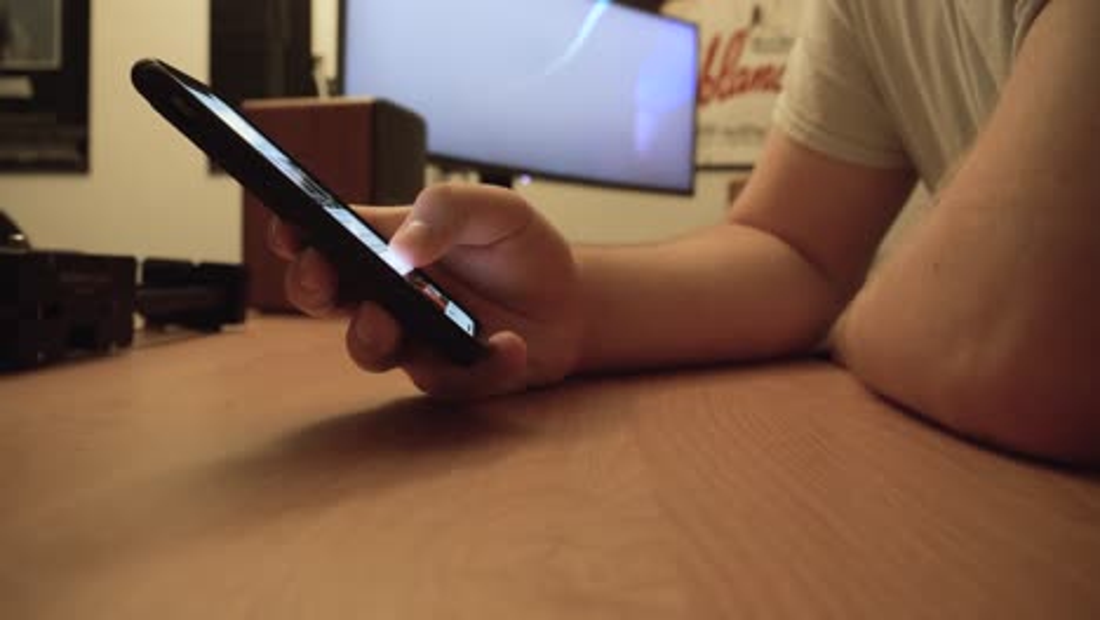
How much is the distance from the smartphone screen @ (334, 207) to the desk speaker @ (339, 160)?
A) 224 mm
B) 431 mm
B)

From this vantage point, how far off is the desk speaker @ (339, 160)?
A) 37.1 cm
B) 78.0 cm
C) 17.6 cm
B)

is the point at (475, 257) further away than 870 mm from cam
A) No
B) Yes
A)

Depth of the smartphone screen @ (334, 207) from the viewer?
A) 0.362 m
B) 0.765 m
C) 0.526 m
A)

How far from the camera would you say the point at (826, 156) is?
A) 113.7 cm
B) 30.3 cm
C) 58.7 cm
C)

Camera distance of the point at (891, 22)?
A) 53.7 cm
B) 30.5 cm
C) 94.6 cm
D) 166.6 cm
A)

